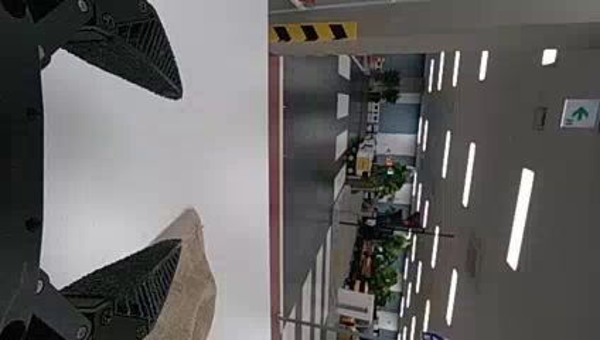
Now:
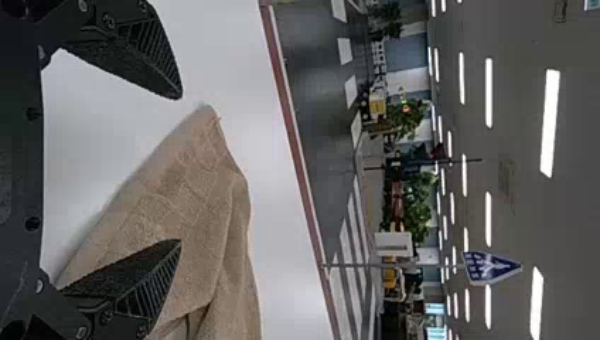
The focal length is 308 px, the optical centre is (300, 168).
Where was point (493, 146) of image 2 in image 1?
[466, 225]
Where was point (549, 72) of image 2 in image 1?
[525, 171]
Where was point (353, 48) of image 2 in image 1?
[350, 105]
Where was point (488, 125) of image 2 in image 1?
[464, 204]
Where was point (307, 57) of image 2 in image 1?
[306, 106]
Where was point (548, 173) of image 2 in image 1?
[513, 265]
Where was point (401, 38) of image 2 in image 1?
[396, 104]
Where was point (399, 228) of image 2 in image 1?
[363, 288]
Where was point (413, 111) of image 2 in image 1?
[397, 175]
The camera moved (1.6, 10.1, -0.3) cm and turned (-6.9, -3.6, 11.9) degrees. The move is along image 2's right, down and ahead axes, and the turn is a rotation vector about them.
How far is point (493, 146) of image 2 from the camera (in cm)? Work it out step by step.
Same point in image 1: (466, 225)
Lens distortion: small
Without the rotation = (466, 225) rotated by (6.9, 3.6, -11.9) degrees = (495, 151)
Parallax in y = 151 - 146 = 5 px, too small to triangulate
Depth ~ 574.3 cm
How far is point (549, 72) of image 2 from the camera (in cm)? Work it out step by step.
Same point in image 1: (525, 171)
Lens distortion: small
Without the rotation = (525, 171) rotated by (6.9, 3.6, -11.9) degrees = (551, 81)
Parallax in y = 81 - 72 = 9 px, too small to triangulate
Depth ~ 335.2 cm
